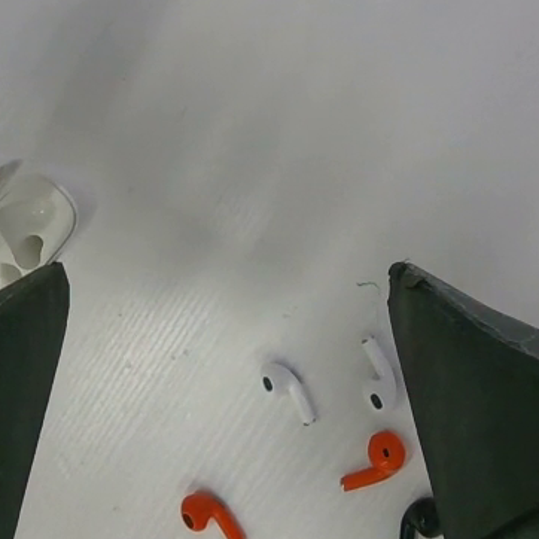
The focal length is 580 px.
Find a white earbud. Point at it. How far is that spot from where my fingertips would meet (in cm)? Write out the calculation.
Where the fingertips would meet: pixel (226, 274), depth ≈ 14.9 cm
White earbud: pixel (279, 378), depth ≈ 25.7 cm
Ahead = object depth - fingertip depth = 25.7 - 14.9 = 10.8 cm
Right of the fingertips ≈ 2.2 cm
Down from the fingertips ≈ 5.8 cm
Straight-line distance = √(ahead² + right² + down²) = √(10.8² + 2.2² + 5.8²) = 12.5 cm
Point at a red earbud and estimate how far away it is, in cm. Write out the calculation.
Location: (387, 451)
Edge pixels: (362, 486), (397, 436)
Span in pixels = √((397 - 362)² + (486 - 436)²) = 61 px
Physical span ≈ 2.6 cm
Depth = focal length · physical span / span in pixels = 580 · 2.6 / 61 = 24.7 cm
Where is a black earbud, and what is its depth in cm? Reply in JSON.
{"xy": [420, 518], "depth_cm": 23.6}
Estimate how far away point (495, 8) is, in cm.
26.3
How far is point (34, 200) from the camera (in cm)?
14.0
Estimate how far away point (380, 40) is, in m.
0.273
